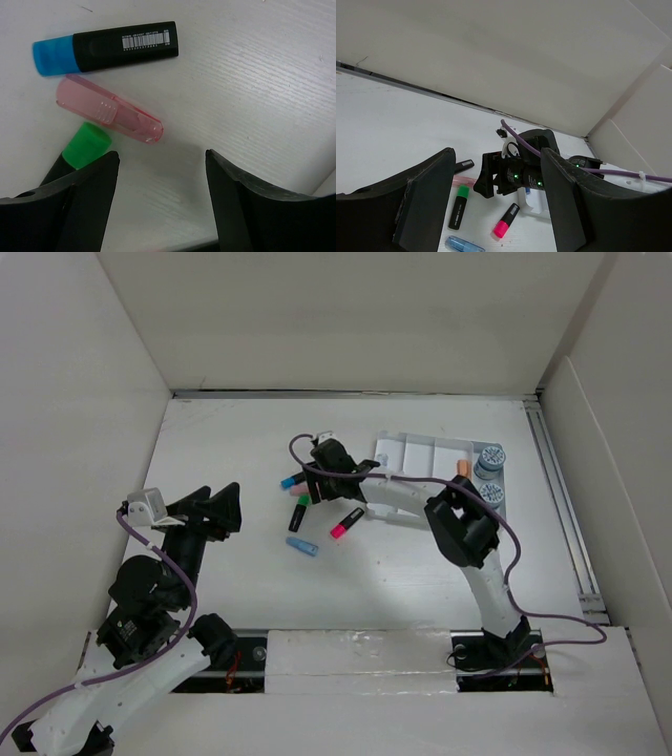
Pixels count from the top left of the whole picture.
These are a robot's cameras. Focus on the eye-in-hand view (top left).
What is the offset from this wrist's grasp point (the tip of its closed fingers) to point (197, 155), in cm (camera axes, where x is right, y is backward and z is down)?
(2.8, -1.3, 0.3)

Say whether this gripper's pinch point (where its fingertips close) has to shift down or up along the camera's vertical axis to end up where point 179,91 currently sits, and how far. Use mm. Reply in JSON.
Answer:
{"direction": "up", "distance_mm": 46}

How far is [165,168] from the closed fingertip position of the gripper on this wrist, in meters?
0.02

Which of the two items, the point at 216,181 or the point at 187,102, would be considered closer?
the point at 216,181

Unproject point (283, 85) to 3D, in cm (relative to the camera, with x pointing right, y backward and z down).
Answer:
(8.3, -14.9, -3.0)

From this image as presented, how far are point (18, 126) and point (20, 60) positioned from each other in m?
0.05

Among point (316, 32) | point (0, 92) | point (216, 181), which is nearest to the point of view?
point (216, 181)

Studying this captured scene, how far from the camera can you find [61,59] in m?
0.14

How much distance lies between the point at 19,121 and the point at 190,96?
14.3 centimetres

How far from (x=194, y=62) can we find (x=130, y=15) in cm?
5.8

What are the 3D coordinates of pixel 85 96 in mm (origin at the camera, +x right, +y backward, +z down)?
(-61, -151, -23)

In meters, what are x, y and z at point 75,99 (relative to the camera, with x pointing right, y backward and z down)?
(-0.068, -0.152, -0.021)

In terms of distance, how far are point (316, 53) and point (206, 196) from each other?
13.2 centimetres

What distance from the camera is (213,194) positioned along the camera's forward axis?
0.409 ft

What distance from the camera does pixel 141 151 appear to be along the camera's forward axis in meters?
0.17

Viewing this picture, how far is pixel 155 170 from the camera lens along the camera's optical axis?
0.549 ft

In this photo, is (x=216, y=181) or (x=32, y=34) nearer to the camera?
(x=216, y=181)

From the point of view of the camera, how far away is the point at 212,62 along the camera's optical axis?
15.1 cm

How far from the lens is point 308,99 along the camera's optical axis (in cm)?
14.9

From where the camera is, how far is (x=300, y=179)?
158 millimetres

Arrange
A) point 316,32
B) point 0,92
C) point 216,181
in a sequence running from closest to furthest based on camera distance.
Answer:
point 216,181 < point 316,32 < point 0,92

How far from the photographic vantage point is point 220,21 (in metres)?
0.15

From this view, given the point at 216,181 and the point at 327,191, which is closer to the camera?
the point at 216,181

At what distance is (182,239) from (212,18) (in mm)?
176

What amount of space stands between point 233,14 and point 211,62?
0.117 ft

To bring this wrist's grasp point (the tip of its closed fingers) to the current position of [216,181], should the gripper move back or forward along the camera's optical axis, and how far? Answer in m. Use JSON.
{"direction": "back", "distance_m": 0.033}

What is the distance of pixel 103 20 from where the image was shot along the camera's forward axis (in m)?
0.15
